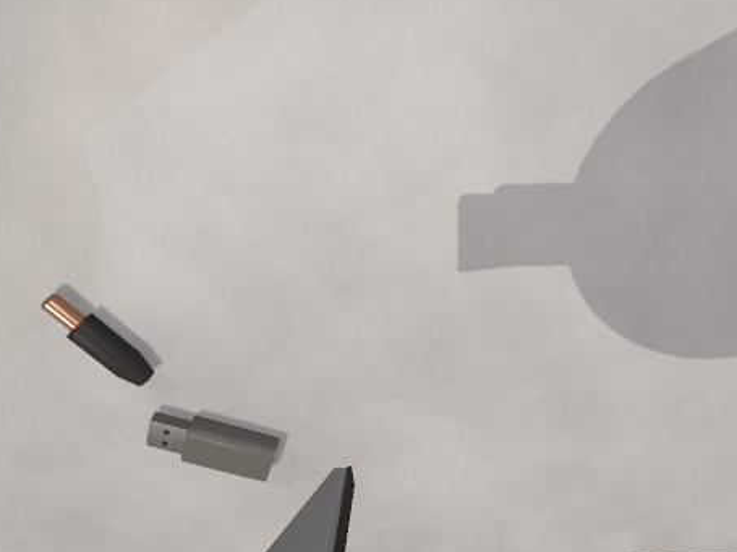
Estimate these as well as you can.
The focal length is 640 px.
Compute the depth of the plug located at (214, 444) in camera coordinates.
a) 5.2 in
b) 8.1 in
c) 12.6 in

b)

Should the TCP slide left or right to align with the plug located at (214, 444)?
a) left
b) right

a)

Figure out whether the plug located at (101, 342) lies left or right of the hand.
a) right
b) left

b)

Is the target, the spot at pixel (178, 204), left or right of where the fingers are?
a) left
b) right

a)

How far are the fingers' ends from the spot at pixel (268, 54)?
a) 4.4 in
b) 2.0 in

a)

From the tips of the fingers, how far forward along the approach axis is the spot at pixel (178, 204)?
a) 2.5 in
b) 5.2 in

a)

Please estimate how far the plug located at (101, 342) lies ahead of the gripper tips along its pointing axis.
a) 1.0 in
b) 4.9 in
c) 2.3 in
d) 0.5 in

c)

